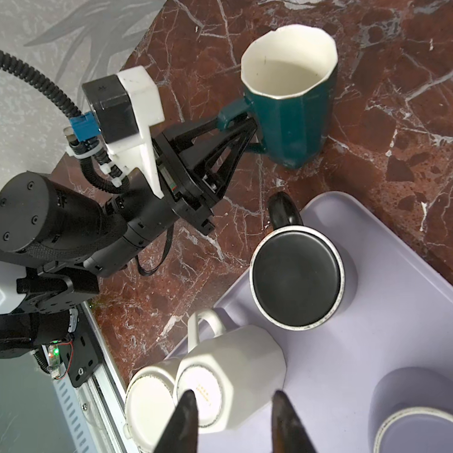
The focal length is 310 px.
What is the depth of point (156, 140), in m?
0.281
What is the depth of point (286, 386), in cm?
33.4
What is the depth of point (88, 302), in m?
0.500
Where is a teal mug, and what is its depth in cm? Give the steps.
Pixel: (291, 110)
Edge pixels: (244, 92), (333, 99)
Apparent size = √((333 − 244)² + (99 − 92)²) = 89 px
Real size ≈ 7.8 cm
Depth = focal length × real size ÷ apparent size = 310 × 7.8 ÷ 89 = 27.2 cm
